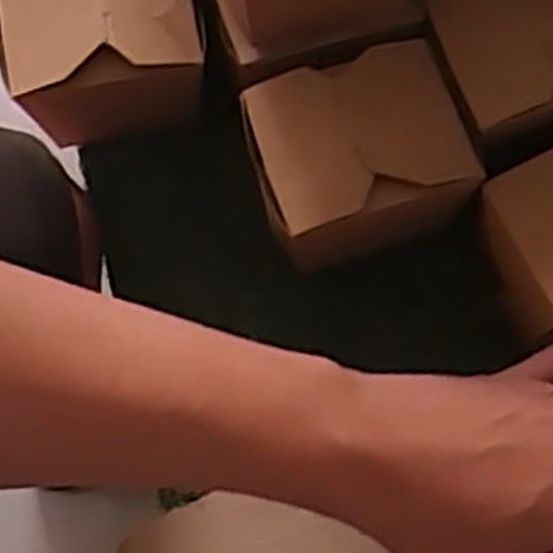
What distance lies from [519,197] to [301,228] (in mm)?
108

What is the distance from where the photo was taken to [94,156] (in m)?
0.579

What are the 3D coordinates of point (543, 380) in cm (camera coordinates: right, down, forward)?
(11.5, 4.5, 42.8)

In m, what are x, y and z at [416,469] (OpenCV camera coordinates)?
(0.052, 0.072, 0.370)

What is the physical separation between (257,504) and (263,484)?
0.123 m

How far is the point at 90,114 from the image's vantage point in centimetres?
52.9

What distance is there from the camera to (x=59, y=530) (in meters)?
0.919

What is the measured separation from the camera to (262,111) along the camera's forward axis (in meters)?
0.478

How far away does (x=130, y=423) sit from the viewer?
1.167ft

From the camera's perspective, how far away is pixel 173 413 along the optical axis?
0.355 metres

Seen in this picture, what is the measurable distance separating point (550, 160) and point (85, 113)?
24.3 cm

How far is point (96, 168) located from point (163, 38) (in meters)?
0.117

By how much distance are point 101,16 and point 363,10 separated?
5.09 inches

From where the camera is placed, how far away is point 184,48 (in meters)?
0.489

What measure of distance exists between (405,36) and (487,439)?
0.222m

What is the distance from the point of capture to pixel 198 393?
357mm

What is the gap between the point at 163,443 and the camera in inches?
14.19

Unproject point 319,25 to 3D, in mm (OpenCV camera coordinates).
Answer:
(21, -123, 479)

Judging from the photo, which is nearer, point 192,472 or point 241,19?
point 192,472
